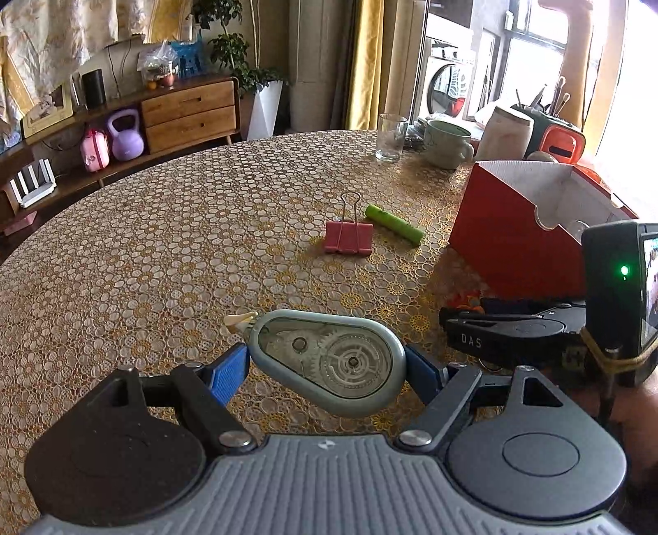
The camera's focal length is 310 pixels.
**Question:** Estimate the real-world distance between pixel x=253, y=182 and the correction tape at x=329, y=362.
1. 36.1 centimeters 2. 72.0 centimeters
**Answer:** 1

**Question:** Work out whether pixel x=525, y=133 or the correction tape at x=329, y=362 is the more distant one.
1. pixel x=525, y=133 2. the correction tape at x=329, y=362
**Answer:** 1

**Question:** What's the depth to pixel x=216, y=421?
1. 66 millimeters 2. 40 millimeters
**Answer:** 1

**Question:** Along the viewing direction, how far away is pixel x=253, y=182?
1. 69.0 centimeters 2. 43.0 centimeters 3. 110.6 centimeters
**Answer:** 2

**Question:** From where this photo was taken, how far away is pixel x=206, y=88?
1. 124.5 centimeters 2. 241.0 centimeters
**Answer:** 1

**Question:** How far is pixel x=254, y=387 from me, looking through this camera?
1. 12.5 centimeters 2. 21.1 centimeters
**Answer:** 2

